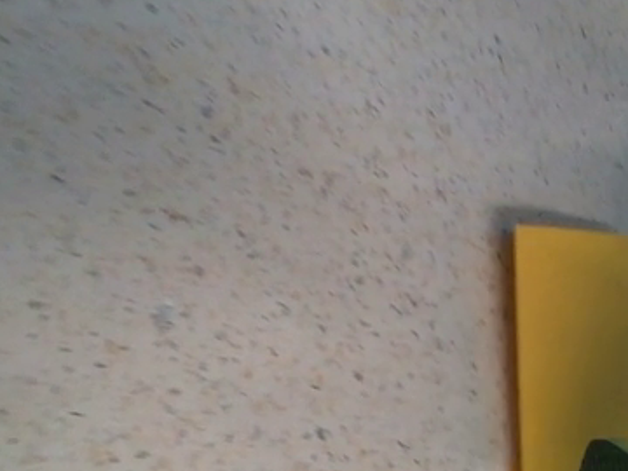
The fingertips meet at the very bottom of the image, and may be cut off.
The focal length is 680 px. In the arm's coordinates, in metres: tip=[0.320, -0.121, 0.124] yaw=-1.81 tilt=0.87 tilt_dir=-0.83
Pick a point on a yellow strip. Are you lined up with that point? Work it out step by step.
Yellow strip: pixel (576, 274)
Going straight down, the gripper lands at: (22, 419)
Error right in the image ≈ 0.244 m
Error up in the image ≈ 0.056 m
Image right, in the arm's axes = (cos(yaw), sin(yaw)) = (cos(-1.81), sin(-1.81)) = (-0.237, -0.972)
Image up, in the arm's axes = (-sin(yaw), cos(yaw)) = (0.972, -0.237)
Move = error right × image right + error up × image up = 0.244 × (-0.237, -0.972) + 0.056 × (0.972, -0.237) = (-0.003, -0.250) m
Goal = tip + move = (0.320, -0.121) + (-0.003, -0.250) = (0.317, -0.371) m
Distance to move = √((-0.003)² + (-0.250)²) = 0.250 m
Lined up (within 0.02 m)? 0.250 ≥ 0.02, so no
